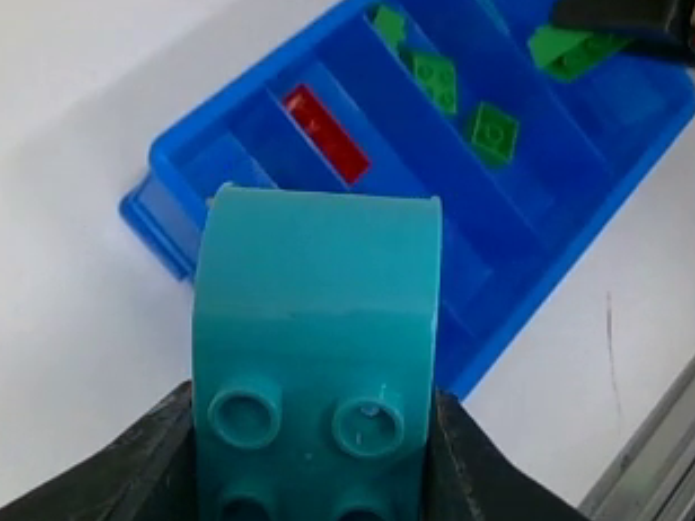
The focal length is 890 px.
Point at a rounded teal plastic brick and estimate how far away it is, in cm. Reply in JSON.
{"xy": [317, 287], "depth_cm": 12.2}
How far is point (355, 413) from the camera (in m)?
0.126
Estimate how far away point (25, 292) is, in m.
0.452
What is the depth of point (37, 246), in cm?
45.9
